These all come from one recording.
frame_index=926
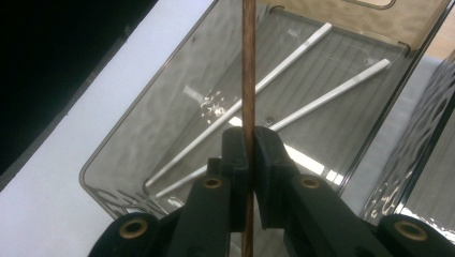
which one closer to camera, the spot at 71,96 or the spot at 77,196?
the spot at 77,196
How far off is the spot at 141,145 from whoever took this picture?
approximately 21.0 cm
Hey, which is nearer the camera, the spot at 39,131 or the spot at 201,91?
the spot at 201,91
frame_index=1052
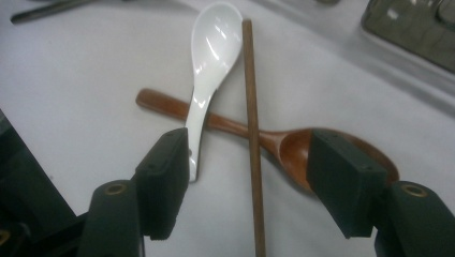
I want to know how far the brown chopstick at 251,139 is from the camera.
approximately 14.5 cm
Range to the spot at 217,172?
approximately 16.4 cm
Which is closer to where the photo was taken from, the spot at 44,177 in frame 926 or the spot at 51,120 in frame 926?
the spot at 44,177 in frame 926
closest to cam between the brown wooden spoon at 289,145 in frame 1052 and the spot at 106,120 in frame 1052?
the brown wooden spoon at 289,145 in frame 1052
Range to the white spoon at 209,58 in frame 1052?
approximately 17.7 cm
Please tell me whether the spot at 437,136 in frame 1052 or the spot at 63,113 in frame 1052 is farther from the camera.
the spot at 63,113 in frame 1052
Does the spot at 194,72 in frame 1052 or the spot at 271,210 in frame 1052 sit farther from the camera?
the spot at 194,72 in frame 1052
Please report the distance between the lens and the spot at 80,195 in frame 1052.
approximately 18.0 cm
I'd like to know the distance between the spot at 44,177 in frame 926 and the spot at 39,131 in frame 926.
approximately 113.4 cm
